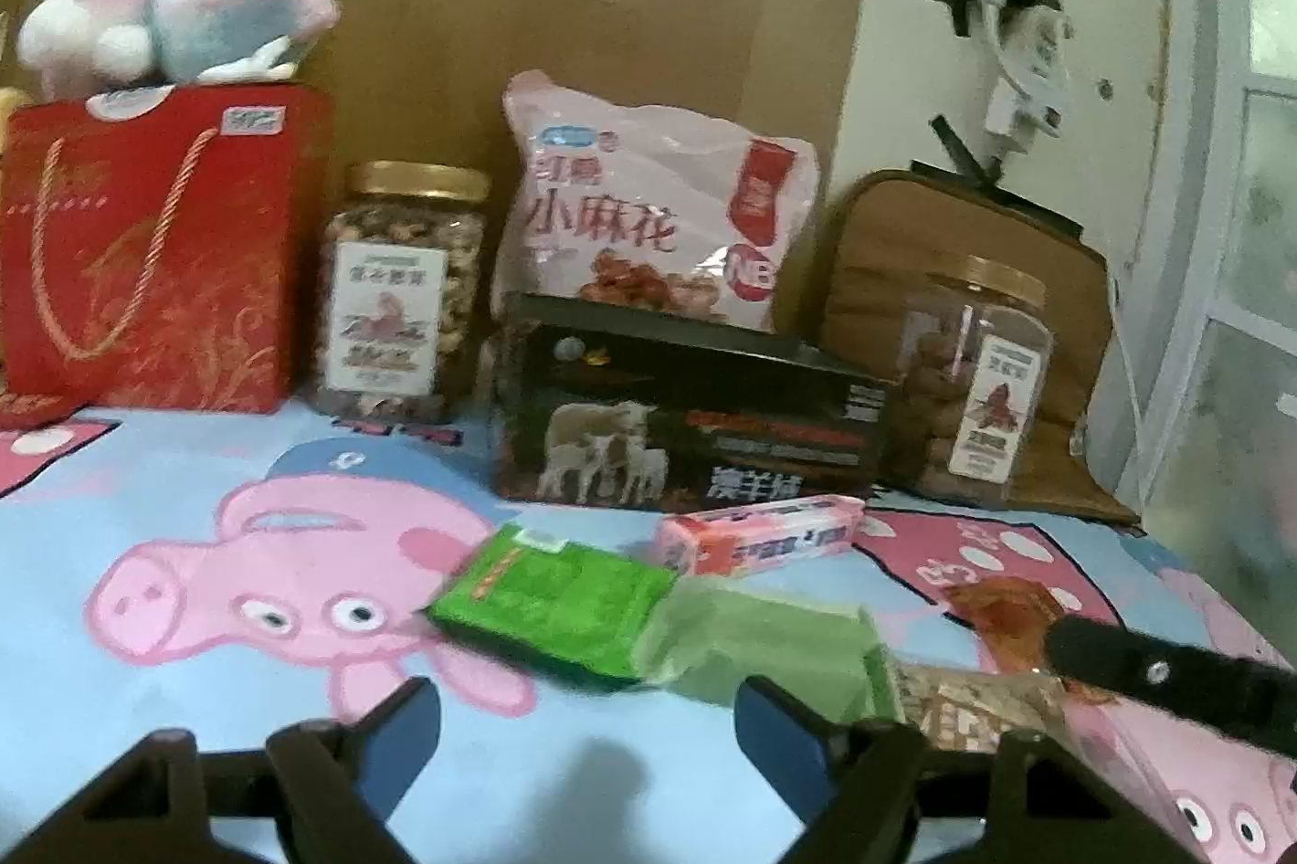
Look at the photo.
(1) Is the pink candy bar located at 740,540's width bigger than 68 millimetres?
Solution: No.
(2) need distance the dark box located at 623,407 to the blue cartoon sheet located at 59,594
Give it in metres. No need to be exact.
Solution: They're about 0.24 metres apart.
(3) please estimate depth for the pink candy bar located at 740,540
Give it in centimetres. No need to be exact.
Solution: That's 27 centimetres.
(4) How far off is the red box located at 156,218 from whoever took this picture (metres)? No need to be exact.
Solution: 0.29 metres from the camera.
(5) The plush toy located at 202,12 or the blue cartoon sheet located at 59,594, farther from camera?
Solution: The plush toy is further away.
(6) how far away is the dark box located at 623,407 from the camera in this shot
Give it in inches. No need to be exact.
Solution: The depth is 12 inches.
